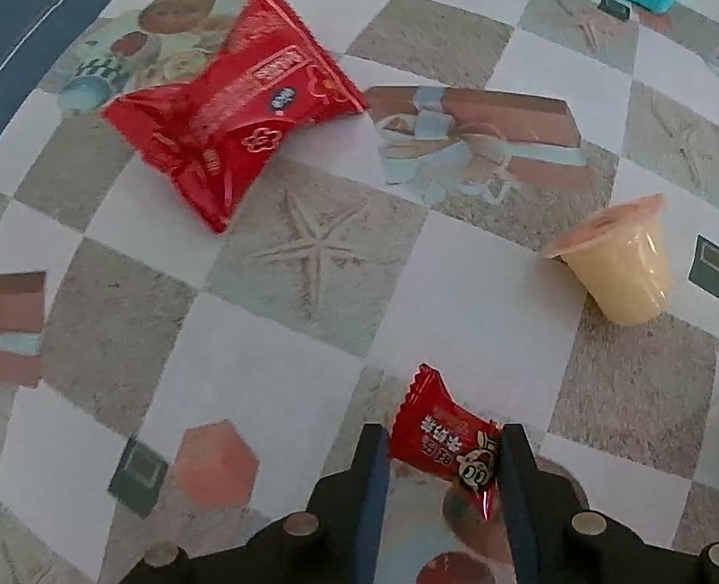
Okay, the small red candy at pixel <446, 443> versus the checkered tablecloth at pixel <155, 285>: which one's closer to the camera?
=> Comparing the small red candy at pixel <446, 443> and the checkered tablecloth at pixel <155, 285>, the smaller distance from the camera belongs to the small red candy.
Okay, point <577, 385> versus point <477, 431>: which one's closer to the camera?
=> Comparing point <577, 385> and point <477, 431>, the smaller distance from the camera belongs to point <477, 431>.
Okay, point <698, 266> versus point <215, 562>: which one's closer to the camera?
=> Comparing point <698, 266> and point <215, 562>, the smaller distance from the camera belongs to point <215, 562>.
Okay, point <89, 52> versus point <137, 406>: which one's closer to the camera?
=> Comparing point <89, 52> and point <137, 406>, the smaller distance from the camera belongs to point <137, 406>.
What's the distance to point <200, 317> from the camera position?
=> The distance from the camera to point <200, 317> is 6.2in.
